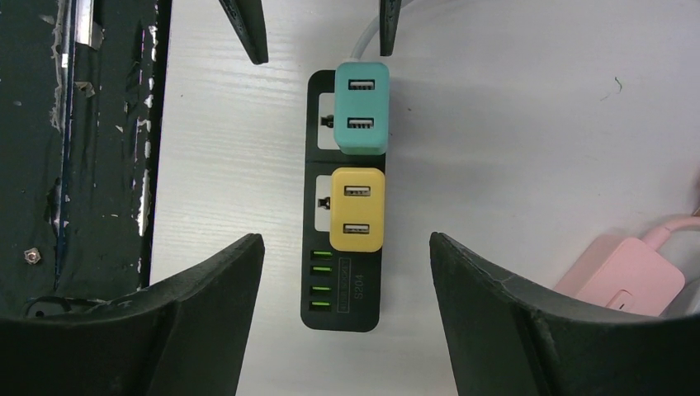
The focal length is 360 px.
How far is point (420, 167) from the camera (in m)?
0.241
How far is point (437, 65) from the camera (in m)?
0.239
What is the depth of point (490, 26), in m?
0.236
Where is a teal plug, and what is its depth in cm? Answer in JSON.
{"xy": [361, 117], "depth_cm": 16.7}
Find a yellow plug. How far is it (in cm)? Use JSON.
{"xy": [356, 181], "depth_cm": 16.9}
